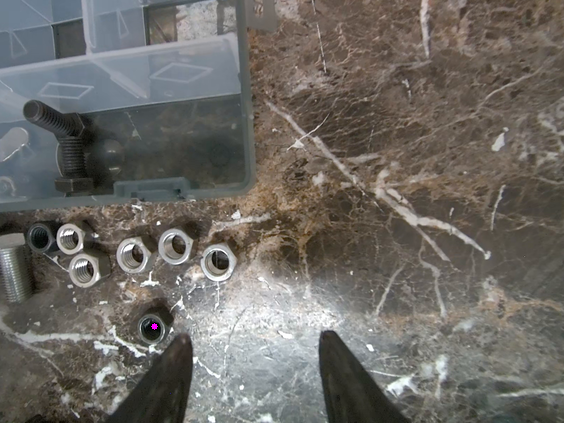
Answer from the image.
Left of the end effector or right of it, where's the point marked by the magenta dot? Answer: left
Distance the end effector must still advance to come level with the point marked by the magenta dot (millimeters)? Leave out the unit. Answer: 59
